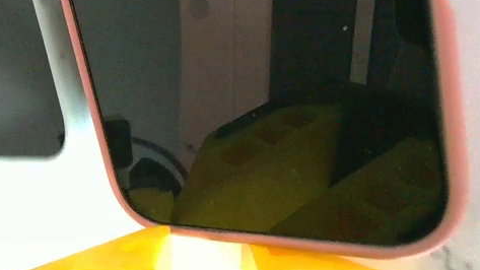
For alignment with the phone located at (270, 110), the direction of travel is right.
